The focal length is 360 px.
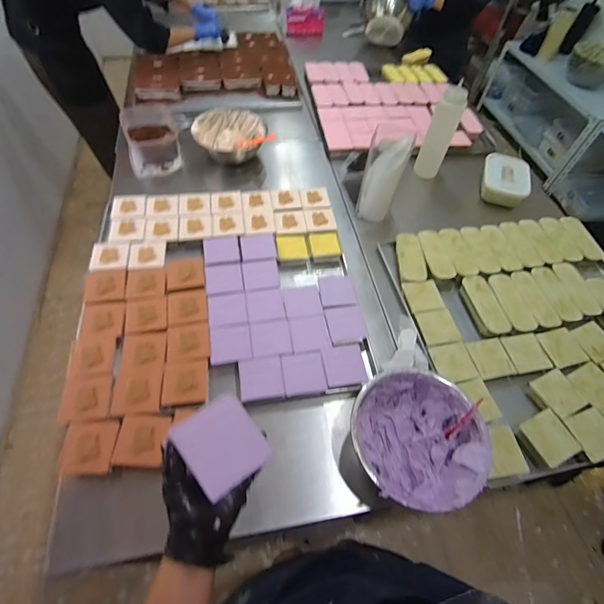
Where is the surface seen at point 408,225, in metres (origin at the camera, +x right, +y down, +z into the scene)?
(0.357, -0.258, 1.218)

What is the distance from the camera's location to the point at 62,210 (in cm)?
185.4

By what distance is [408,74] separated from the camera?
1.43 m

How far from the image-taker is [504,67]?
2224 mm

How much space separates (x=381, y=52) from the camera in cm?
154.3

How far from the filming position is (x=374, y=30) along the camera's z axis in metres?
1.51

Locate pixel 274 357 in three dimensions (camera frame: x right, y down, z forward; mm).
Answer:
(-56, 112, 730)

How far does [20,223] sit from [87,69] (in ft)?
2.21

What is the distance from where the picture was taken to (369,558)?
46.7 cm

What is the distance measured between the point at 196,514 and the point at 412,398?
18.24 inches

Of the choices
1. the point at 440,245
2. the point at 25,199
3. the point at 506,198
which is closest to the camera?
the point at 440,245

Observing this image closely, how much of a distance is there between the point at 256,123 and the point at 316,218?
16.30 inches

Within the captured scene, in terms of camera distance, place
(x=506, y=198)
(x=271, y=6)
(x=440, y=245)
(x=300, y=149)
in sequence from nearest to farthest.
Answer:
(x=440, y=245)
(x=506, y=198)
(x=300, y=149)
(x=271, y=6)

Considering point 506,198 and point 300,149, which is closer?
point 506,198

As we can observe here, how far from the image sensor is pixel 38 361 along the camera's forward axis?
55.20 inches

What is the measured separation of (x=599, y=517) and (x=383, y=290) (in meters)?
1.14

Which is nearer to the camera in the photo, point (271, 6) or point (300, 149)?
point (300, 149)

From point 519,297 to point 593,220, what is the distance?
1568mm

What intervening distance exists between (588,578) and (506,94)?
96.82 inches

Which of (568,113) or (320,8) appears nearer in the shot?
(320,8)

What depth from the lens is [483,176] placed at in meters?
1.08

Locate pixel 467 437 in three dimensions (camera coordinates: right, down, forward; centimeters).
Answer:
(29.0, 23.8, 63.5)

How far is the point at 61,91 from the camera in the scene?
4.593ft
